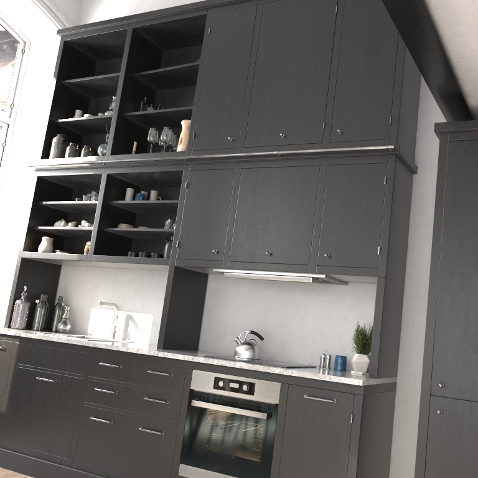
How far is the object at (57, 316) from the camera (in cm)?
470.0
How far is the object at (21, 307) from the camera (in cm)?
449.6
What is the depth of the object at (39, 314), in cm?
457.0
